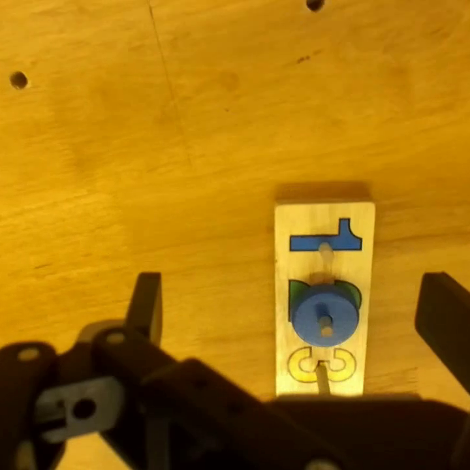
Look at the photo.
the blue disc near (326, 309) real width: 3.7 centimetres
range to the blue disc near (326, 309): 27.4 centimetres
